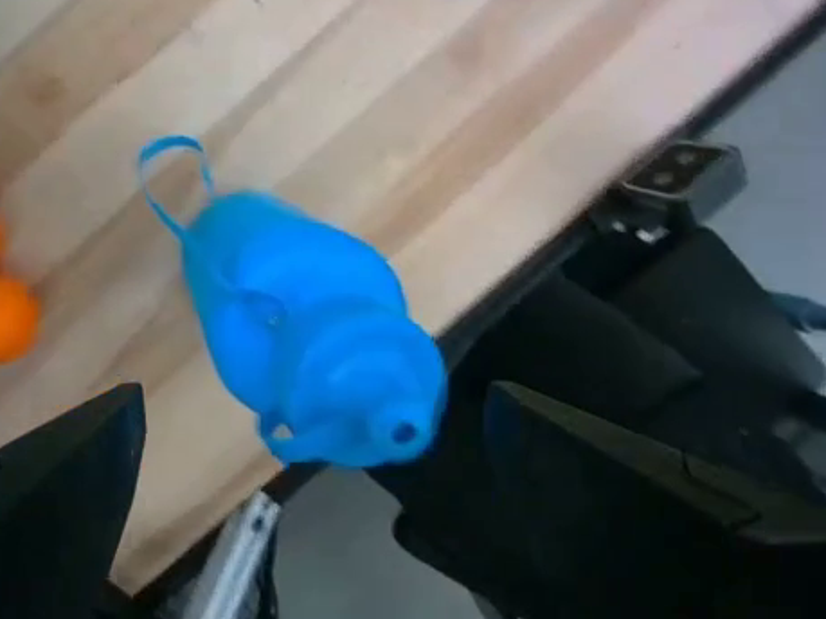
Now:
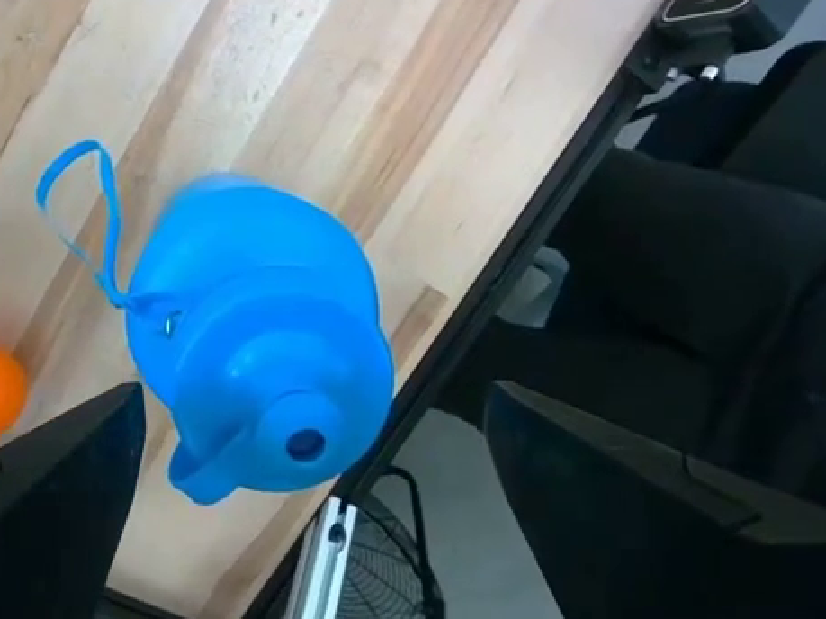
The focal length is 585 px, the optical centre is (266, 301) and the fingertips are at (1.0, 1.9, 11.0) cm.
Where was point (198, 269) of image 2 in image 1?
[284, 280]
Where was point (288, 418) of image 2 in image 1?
[394, 414]
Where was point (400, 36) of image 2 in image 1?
[436, 129]
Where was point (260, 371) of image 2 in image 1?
[364, 375]
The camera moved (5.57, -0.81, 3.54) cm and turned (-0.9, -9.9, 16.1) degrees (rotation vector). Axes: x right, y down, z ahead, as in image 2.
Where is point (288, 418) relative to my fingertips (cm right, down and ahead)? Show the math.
In image 1: (394, 414)
Lens distortion: small
With the camera's turn undone = (394, 414) rotated by (0.9, 9.9, -16.1) degrees = (531, 354)
Disparity in x = 531 - 288 = 243 px
Pixels from centre = 531 - 266 = 265 px
Depth = (focal length * move right - pixels from centre * move ahead) / disparity = (585 * 5.57 - 265 * 3.54) / 243 = (3258.45 - 938.1) / 243 = 2320.35 / 243 = 9.5 cm
Right of the camera = (x - centre x) * depth / focal length = (288 - 266) * 9.5 / 585 = 0.4 cm
Down from the camera = (y - centre y) * depth / focal length = (418 - 301) * 9.5 / 585 = 1.9 cm
From the fingertips = (right, down, depth) - fingertips = (0.4, 1.9, 9.5) - (1.0, 1.9, 11.0) = (-0.6, 0.0, -1.5) cm
Between the fingers? yes
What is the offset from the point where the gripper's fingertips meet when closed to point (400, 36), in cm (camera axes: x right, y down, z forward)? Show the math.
In image 1: (436, 129)
Lens distortion: small
With the camera's turn undone = (436, 129) rotated by (0.9, 9.9, -16.1) degrees = (491, 50)
Disparity in x = 491 - 400 = 91 px
Pixels from centre = 491 - 266 = 225 px
Depth = (focal length * move right - pixels from centre * move ahead) / disparity = (585 * 5.57 - 225 * 3.54) / 91 = (3258.45 - 796.5) / 91 = 2461.95 / 91 = 27.1 cm
Right of the camera = (x - centre x) * depth / focal length = (400 - 266) * 27.1 / 585 = 6.2 cm
Down from the camera = (y - centre y) * depth / focal length = (36 - 301) * 27.1 / 585 = -12.3 cm
From the fingertips = (right, down, depth) - fingertips = (6.2, -12.3, 27.1) - (1.0, 1.9, 11.0) = (5.2, -14.2, 16.1) cm
Between the fingers? no
